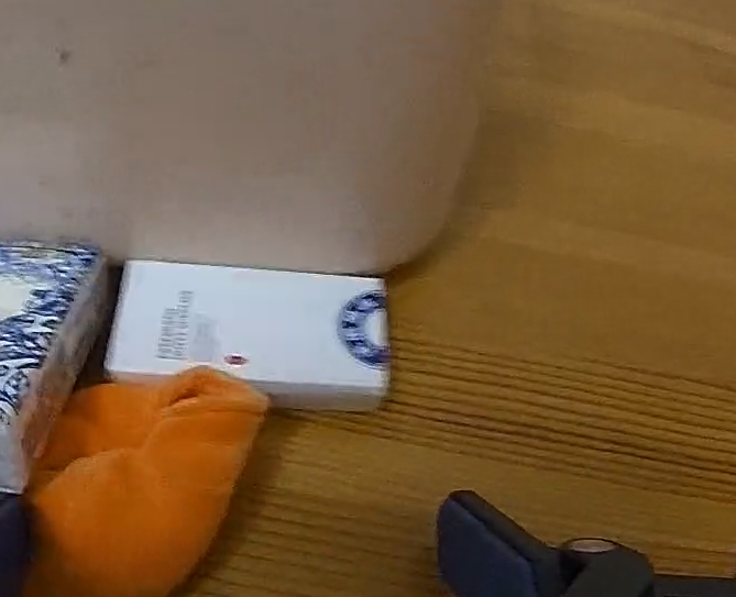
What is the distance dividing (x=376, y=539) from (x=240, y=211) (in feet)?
0.241

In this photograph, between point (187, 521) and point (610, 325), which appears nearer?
point (187, 521)

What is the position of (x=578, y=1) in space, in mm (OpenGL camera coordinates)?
(90, 122, -320)

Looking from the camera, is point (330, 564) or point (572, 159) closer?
point (330, 564)

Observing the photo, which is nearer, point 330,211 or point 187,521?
point 187,521

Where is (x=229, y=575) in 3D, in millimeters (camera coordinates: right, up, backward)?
(-26, -55, -154)

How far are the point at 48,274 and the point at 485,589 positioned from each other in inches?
4.34

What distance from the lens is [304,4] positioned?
0.420 ft

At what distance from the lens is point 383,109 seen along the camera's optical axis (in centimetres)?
15.0

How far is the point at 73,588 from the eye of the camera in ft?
0.438

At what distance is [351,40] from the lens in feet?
0.442

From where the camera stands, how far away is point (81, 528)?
13.5 centimetres

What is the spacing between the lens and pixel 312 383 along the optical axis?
16.9 centimetres

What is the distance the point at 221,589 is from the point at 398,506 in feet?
0.133

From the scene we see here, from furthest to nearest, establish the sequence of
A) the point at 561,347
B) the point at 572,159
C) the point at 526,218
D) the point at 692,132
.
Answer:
the point at 692,132 → the point at 572,159 → the point at 526,218 → the point at 561,347

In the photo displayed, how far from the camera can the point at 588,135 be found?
259 millimetres

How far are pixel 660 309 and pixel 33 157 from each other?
0.161 metres

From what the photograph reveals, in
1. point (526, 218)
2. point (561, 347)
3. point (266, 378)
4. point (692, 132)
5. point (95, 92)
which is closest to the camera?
point (95, 92)

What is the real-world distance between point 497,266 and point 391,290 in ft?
0.102

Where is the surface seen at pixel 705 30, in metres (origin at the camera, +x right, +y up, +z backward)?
(0.149, 0.114, -0.322)

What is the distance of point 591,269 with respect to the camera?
0.719 feet

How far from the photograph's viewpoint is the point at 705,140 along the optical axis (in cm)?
26.8
